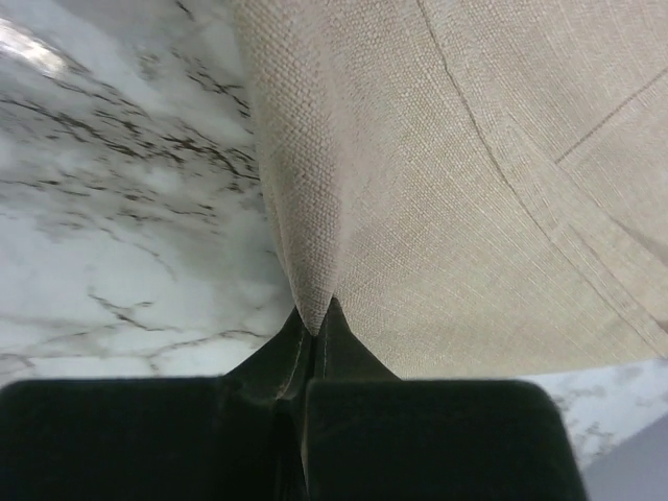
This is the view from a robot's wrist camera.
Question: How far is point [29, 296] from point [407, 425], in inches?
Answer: 5.6 inches

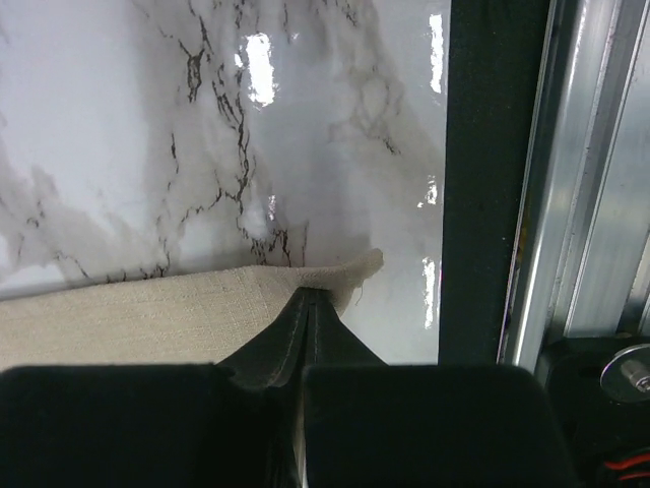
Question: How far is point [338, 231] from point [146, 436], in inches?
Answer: 4.8 inches

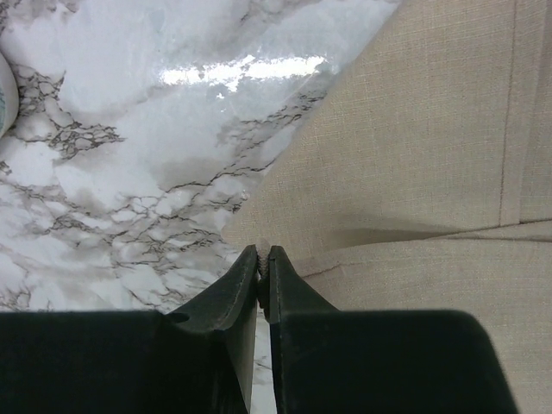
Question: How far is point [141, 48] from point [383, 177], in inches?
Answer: 6.4 inches

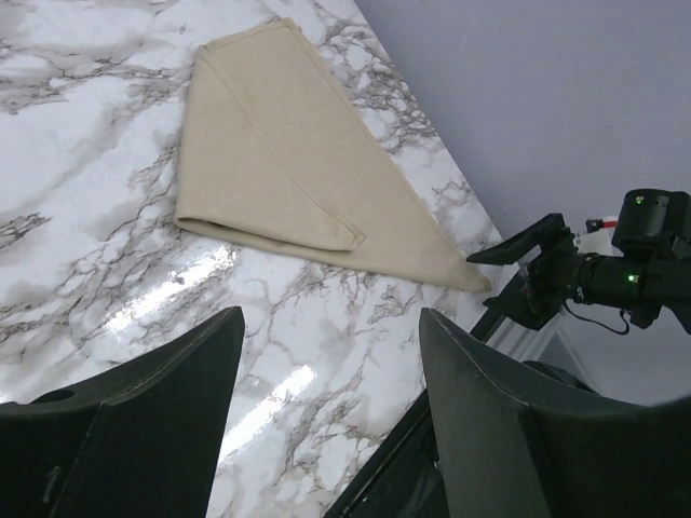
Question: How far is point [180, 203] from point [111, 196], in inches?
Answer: 2.4 inches

